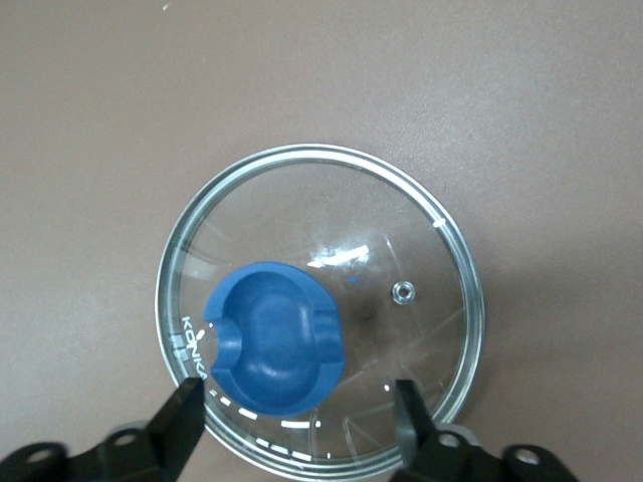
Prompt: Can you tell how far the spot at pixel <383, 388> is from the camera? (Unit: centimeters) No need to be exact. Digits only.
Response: 19

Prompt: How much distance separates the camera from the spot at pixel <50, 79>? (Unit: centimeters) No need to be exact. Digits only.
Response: 23

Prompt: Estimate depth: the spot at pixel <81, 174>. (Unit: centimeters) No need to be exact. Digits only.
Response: 23

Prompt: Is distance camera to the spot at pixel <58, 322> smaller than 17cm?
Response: no

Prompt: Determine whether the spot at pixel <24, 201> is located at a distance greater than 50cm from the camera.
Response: no

